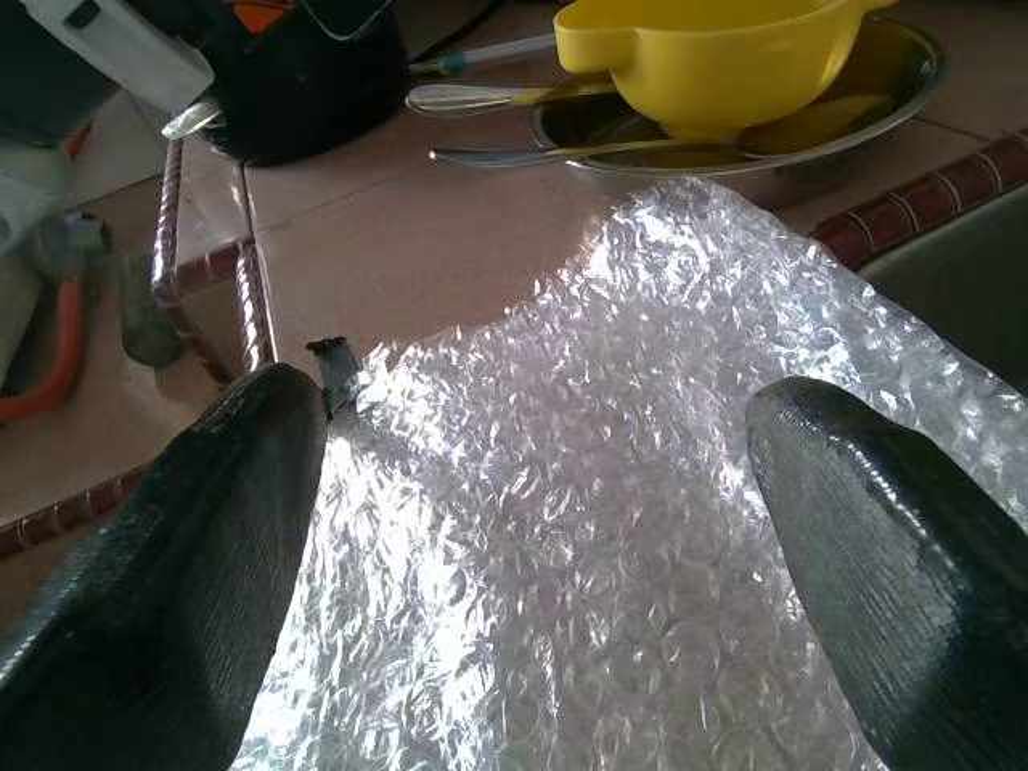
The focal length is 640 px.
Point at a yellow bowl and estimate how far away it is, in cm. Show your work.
Location: (712, 68)
Endpoints: (564, 69), (840, 69)
Size in pixels = 840 − 564 = 276 px
Actual size ≈ 10.6 cm
Distance from the camera = focal length × actual size / size in pixels = 640 × 10.6 / 276 = 24.6 cm
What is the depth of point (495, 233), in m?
0.281
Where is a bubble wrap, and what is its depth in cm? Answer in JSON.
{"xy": [543, 585], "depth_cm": 12.9}
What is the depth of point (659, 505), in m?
0.133
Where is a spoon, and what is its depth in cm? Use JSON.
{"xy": [823, 121], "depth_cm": 25.6}
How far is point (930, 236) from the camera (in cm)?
23.2
